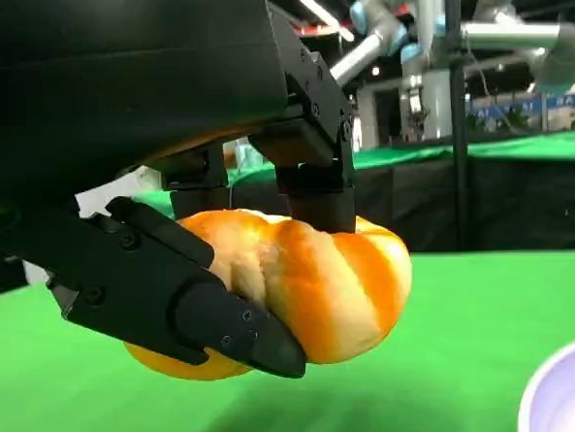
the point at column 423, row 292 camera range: 289 mm.
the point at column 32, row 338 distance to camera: 331 mm.
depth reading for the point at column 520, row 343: 196 mm.
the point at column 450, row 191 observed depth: 693 mm.
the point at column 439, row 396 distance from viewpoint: 165 mm.
